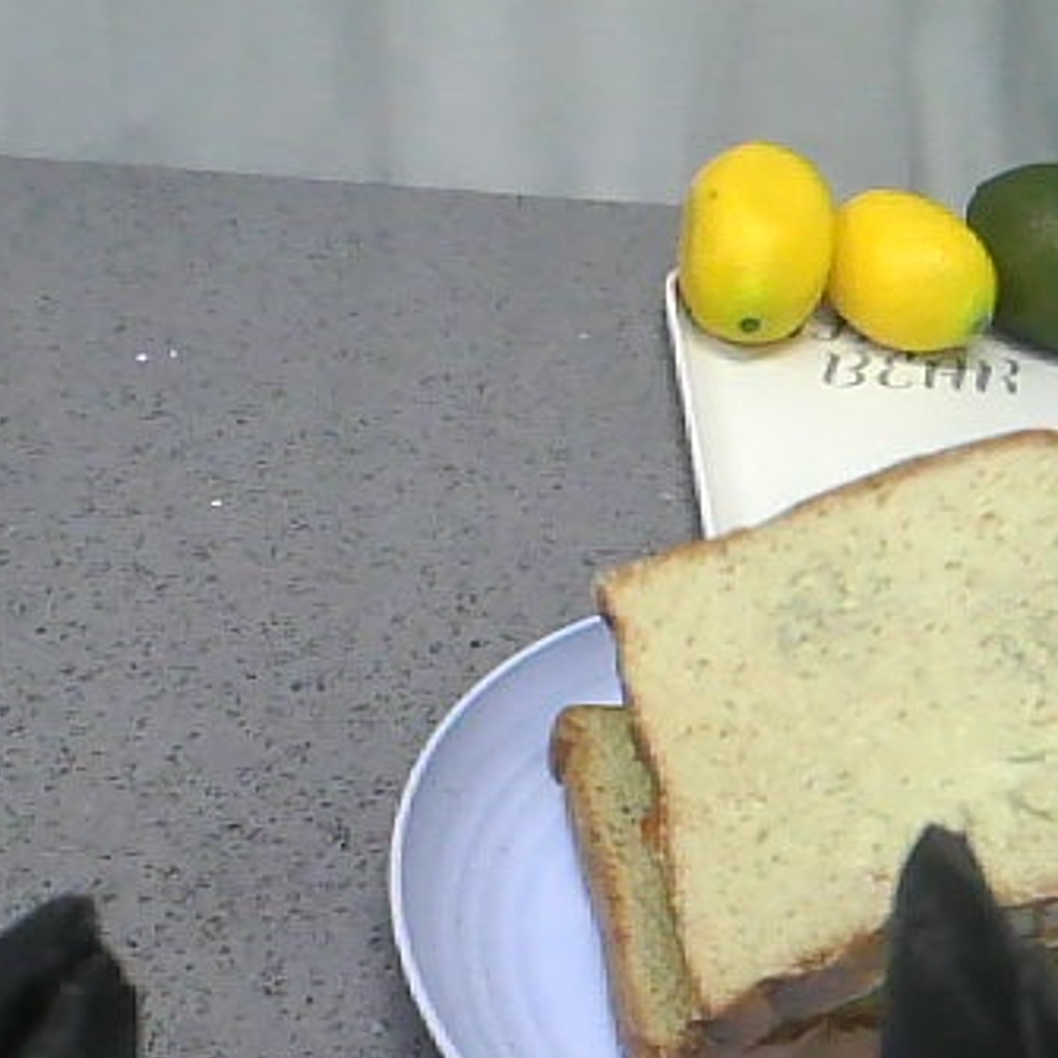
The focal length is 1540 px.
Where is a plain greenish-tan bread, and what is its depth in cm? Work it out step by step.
Position in the image: (889, 661)
Endpoints: (902, 464), (1051, 943)
Size in the image = √((1051 − 902)² + (943 − 464)²) = 502 px
Actual size ≈ 11.3 cm
Depth = focal length × actual size ÷ size in the image = 1540 × 11.3 ÷ 502 = 34.7 cm
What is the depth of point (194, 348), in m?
0.595
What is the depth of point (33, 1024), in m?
0.093
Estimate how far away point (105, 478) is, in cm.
52.3
